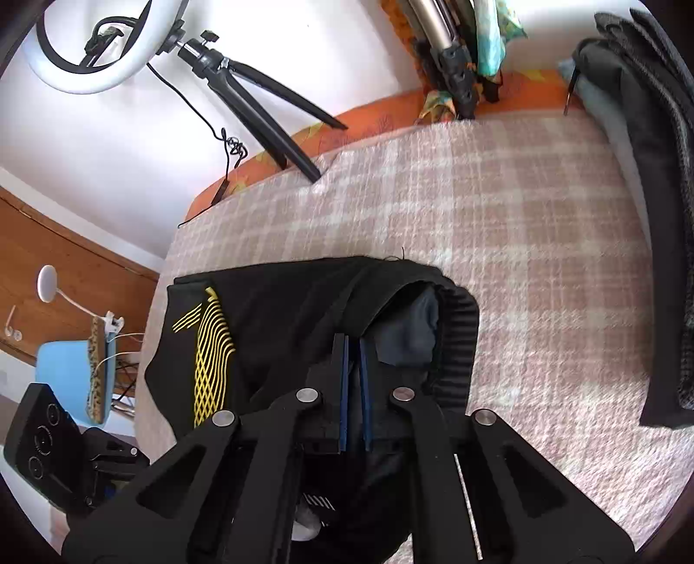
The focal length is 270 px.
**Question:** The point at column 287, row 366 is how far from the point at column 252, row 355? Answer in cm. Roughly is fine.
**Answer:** 5cm

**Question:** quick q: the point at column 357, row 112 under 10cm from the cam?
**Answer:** No

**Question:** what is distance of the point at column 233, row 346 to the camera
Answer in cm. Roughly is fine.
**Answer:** 22cm

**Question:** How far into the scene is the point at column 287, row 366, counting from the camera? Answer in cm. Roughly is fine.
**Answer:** 17cm

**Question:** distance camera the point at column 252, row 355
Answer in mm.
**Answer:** 202mm

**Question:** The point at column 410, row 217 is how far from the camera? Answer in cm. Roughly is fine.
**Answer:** 18cm

